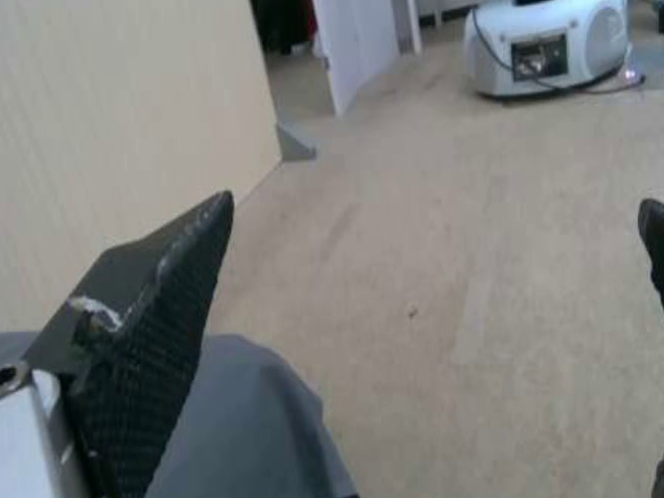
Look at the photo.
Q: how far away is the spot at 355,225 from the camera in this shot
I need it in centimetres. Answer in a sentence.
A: The spot at 355,225 sits 125.6cm from the camera.
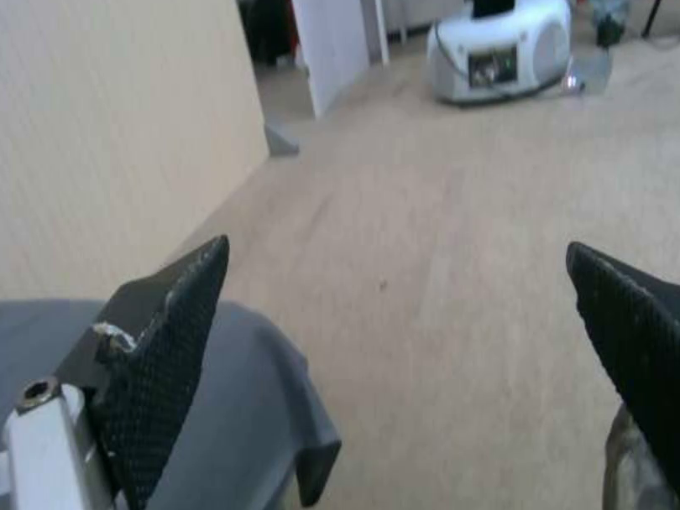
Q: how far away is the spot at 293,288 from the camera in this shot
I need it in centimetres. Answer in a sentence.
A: The spot at 293,288 sits 98.1cm from the camera.
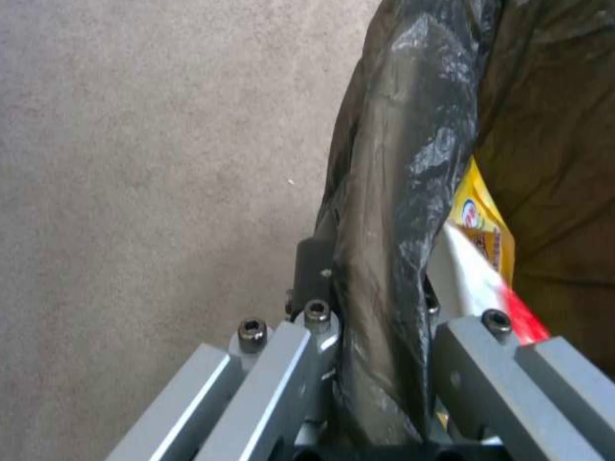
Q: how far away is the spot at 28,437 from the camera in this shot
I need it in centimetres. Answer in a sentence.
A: The spot at 28,437 sits 25.5cm from the camera.
